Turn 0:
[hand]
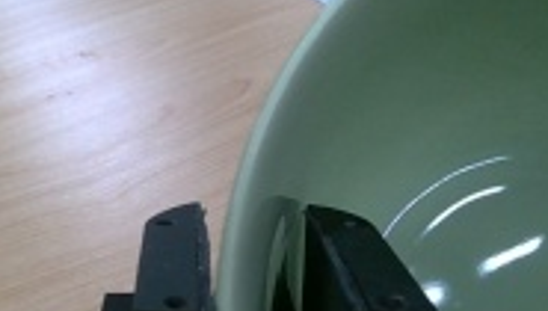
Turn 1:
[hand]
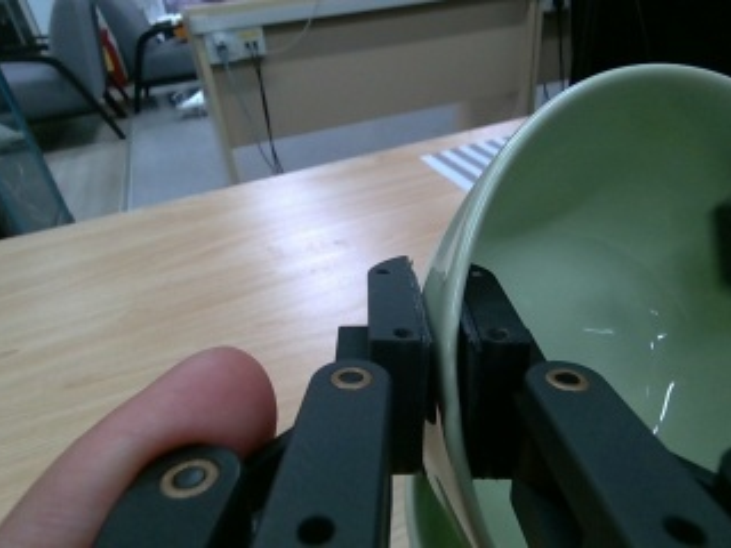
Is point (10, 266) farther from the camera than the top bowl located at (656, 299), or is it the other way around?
Point (10, 266) is more distant.

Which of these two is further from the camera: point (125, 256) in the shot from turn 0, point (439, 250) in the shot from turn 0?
Point (125, 256) in the shot from turn 0 is deeper.

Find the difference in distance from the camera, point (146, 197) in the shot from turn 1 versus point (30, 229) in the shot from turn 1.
689 mm farther.

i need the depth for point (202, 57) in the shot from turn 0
It's roughly 348 mm from the lens.

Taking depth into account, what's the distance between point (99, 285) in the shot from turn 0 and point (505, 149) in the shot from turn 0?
Roughly 144 mm in a straight line.

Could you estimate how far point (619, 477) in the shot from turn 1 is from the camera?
Close to 51 mm.

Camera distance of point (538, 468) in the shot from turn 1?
66 mm.

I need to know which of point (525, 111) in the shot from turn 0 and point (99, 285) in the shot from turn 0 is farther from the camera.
The more distant is point (99, 285) in the shot from turn 0.

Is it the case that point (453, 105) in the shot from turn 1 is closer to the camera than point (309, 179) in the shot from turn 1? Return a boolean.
false

